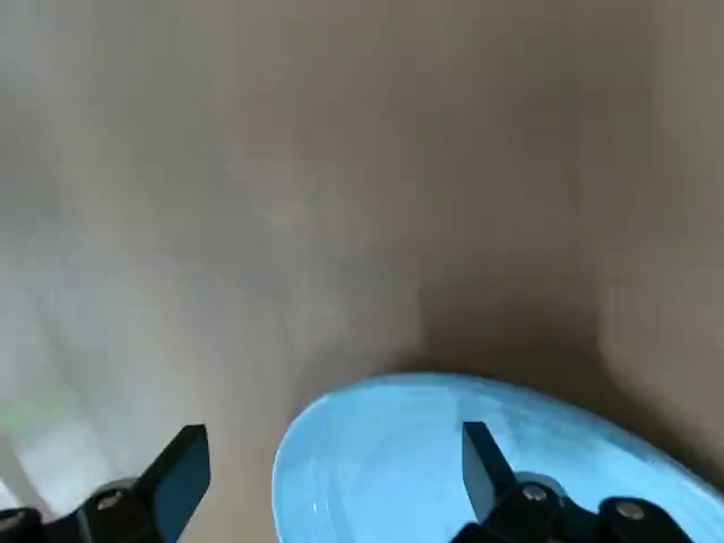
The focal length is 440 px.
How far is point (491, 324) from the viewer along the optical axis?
0.138 meters

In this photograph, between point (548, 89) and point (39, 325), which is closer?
point (548, 89)

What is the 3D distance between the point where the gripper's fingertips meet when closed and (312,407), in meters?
0.012

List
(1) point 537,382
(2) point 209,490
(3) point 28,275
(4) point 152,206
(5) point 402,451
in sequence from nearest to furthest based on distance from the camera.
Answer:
(1) point 537,382, (5) point 402,451, (4) point 152,206, (2) point 209,490, (3) point 28,275

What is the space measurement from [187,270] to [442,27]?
0.166 meters

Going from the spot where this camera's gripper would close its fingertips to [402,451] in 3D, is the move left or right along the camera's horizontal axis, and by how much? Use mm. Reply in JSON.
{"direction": "right", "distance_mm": 23}

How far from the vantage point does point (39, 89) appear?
0.839 ft

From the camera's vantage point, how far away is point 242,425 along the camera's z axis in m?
0.236

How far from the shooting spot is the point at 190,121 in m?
0.190

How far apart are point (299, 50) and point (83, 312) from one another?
0.864ft

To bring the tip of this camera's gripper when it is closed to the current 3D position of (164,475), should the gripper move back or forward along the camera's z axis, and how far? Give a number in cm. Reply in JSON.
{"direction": "back", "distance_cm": 4.7}

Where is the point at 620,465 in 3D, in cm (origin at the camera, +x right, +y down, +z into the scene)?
(6.9, 5.1, 11.6)

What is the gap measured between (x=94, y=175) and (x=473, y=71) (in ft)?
0.736

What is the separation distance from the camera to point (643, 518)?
87 mm

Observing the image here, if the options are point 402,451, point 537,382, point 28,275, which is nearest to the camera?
point 537,382

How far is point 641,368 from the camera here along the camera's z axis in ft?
0.385

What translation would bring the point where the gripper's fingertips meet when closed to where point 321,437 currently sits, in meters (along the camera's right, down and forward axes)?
(-0.008, 0.010, 0.016)

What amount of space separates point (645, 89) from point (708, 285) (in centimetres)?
4.9

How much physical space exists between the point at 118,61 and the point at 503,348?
0.215 metres

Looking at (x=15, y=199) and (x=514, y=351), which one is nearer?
(x=514, y=351)

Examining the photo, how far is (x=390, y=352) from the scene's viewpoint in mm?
165

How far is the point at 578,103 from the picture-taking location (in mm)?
108

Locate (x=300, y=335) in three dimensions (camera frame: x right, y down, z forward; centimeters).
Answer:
(-2.7, 2.7, 19.0)

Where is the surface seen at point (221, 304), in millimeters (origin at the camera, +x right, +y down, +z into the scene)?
(-70, 15, 216)

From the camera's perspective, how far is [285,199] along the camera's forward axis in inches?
6.77

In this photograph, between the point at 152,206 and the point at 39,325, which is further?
the point at 39,325

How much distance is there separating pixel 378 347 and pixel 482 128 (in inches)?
3.42
